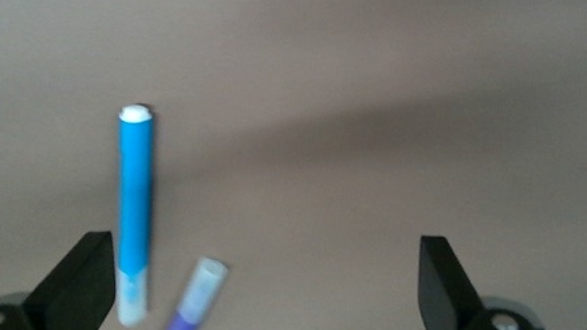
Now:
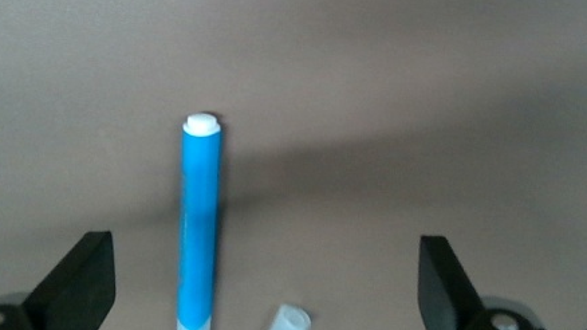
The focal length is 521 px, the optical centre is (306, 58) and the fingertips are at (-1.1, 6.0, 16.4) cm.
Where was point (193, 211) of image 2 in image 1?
[129, 183]
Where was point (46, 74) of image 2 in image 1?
[13, 72]
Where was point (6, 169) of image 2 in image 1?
out of view
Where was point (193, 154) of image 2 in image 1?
[129, 138]
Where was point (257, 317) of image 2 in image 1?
[184, 267]
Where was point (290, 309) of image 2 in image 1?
[209, 261]
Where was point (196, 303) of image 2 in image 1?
[133, 255]
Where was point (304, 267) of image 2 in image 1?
[221, 228]
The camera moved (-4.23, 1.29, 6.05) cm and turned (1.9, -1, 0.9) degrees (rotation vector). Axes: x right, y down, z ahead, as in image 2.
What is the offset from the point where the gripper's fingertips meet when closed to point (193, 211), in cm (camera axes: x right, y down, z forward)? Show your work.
Match in image 1: (129, 183)
Lens distortion: small
Without the rotation = (129, 183) rotated by (-1.9, 1, -0.9) degrees = (140, 203)
Disparity in x = 140 - 193 = -53 px
Pixels from centre = 140 - 306 = -166 px
Depth = (focal length × move right - pixels from centre × move ahead) / disparity = (521 × (-4.23) - (-166) × 6.05) / (-53) = (-2203.83 - (-1004.3)) / (-53) = -1199.53 / (-53) = 22.6 cm
Right of the camera = (x - centre x) × depth / focal length = (193 - 306) × 22.6 / 521 = -4.9 cm
Down from the camera = (y - centre y) × depth / focal length = (211 - 58) × 22.6 / 521 = 6.6 cm
From the fingertips = (right, down, depth) - fingertips = (-4.9, 6.6, 22.6) - (-1.1, 6.0, 16.4) = (-3.8, 0.6, 6.2) cm
Would closing now pinch that exact spot? no
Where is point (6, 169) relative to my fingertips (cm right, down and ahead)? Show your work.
Match in image 1: out of view, so can't triangulate
Depth ≈ 23.2 cm
Right of the camera ≈ -13.5 cm
Down from the camera ≈ 5.0 cm
From the fingertips = (right, down, depth) - fingertips = (-13.5, 5.0, 23.2) - (-1.1, 6.0, 16.4) = (-12.4, -1.0, 6.8) cm
Would closing now pinch that exact spot? no
